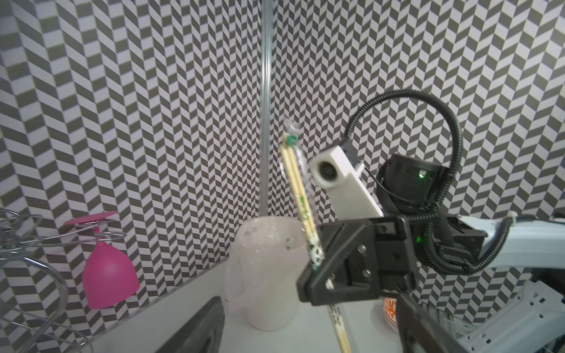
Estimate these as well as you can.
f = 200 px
1. To center the stick on the gripper's axis, what sideways and vertical motion is required? No need to be exact. Reply in plain English.
Needs 1 cm to the left and 4 cm up to point at the stick.
2. Is the stick still farther away than 3.3 cm along the line the tool tip is pointing? Reply YES or NO.
YES
